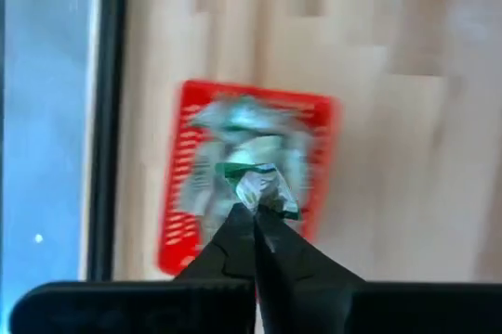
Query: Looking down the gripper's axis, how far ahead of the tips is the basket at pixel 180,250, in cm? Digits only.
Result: 11.8
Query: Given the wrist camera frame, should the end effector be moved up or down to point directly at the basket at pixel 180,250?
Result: down
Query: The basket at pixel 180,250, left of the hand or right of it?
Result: left
